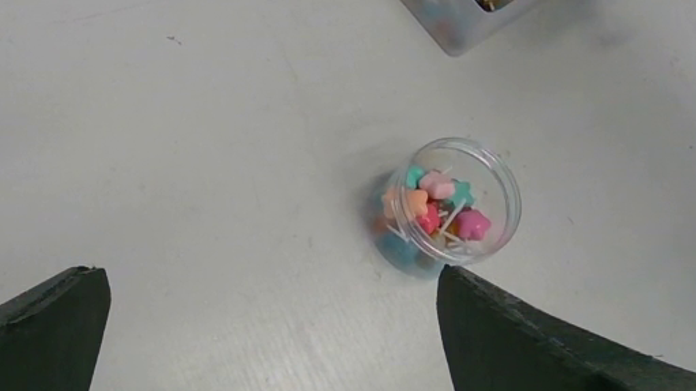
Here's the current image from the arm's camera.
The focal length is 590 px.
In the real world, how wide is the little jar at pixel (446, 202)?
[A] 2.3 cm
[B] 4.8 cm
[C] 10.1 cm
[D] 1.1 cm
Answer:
C
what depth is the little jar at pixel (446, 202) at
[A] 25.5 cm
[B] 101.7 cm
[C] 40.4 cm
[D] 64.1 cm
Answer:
C
